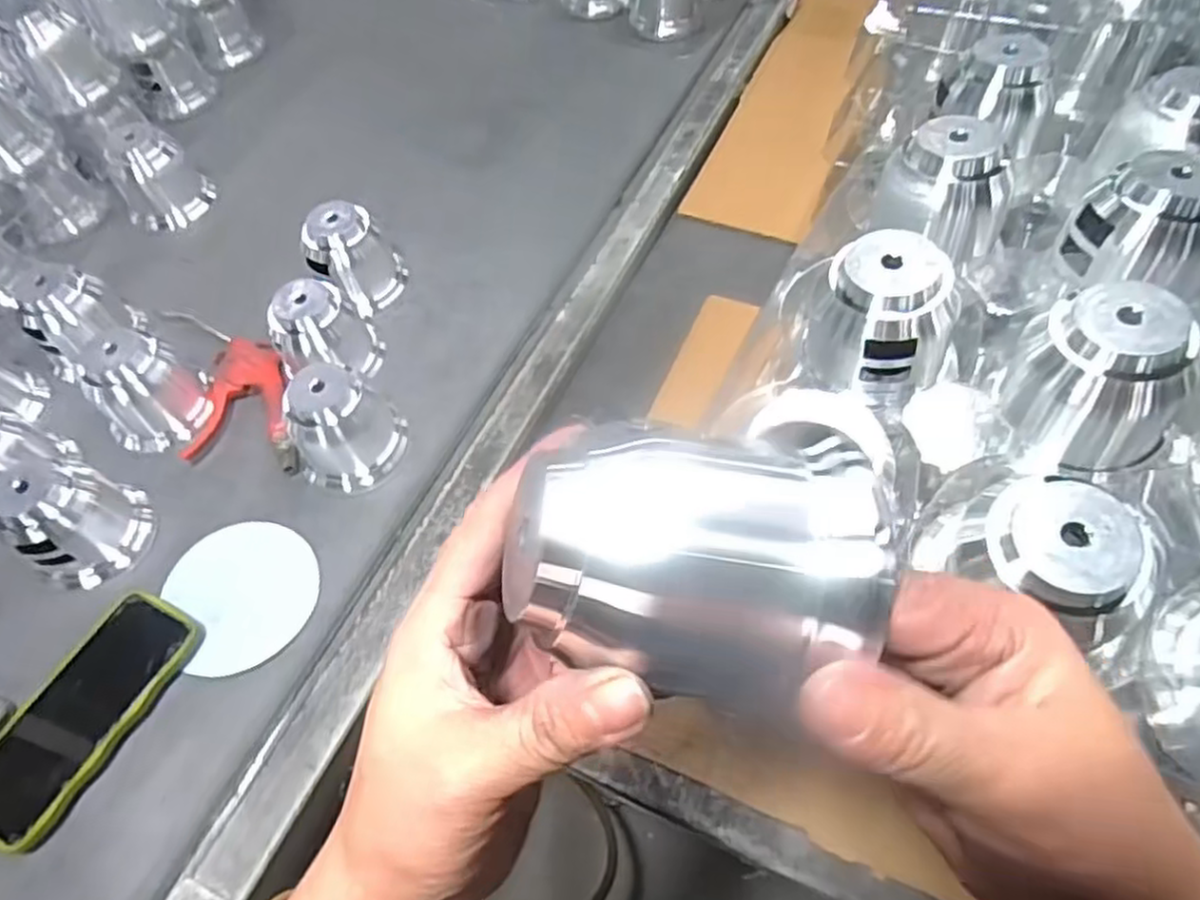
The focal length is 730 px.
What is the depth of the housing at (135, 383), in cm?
61.2
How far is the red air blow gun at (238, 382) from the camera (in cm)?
63.8
